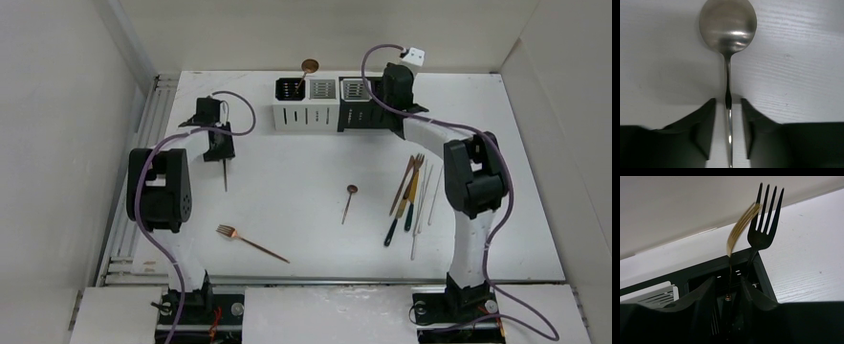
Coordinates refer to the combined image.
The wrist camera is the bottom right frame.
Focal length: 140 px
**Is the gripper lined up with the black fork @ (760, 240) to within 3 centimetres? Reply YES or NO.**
NO.

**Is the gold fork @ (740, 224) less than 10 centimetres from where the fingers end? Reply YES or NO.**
YES.

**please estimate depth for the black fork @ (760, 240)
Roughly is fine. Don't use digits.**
Thirteen centimetres.

